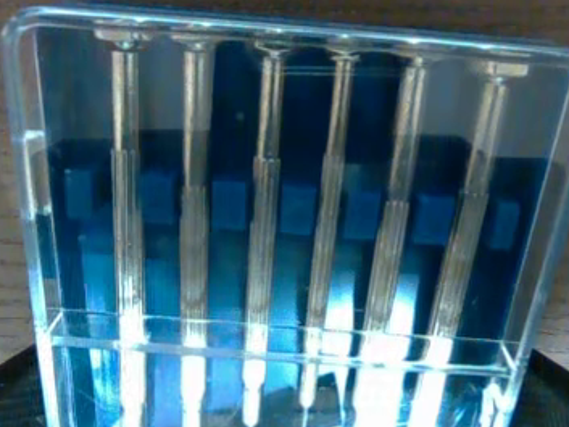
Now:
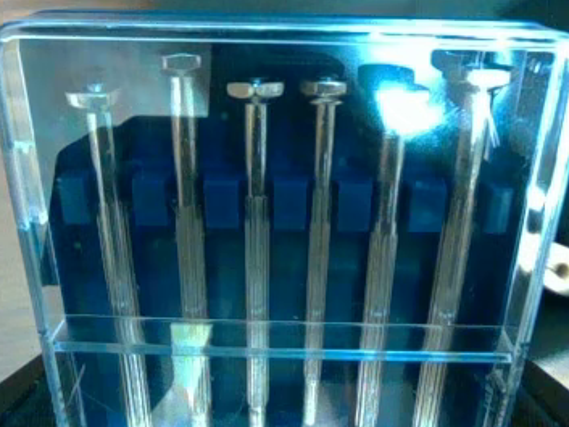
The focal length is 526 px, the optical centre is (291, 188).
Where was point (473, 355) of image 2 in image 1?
on the gripper
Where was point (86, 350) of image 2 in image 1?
on the gripper
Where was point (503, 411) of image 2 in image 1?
on the gripper
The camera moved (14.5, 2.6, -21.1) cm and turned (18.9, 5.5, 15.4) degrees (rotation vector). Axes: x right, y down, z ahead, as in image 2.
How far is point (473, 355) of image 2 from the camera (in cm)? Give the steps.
In image 1: it moves with the camera, so can't triangulate
Depth by eye ≈ 8.5 cm
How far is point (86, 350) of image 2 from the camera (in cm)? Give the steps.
In image 1: it moves with the camera, so can't triangulate
Depth by eye ≈ 8.2 cm
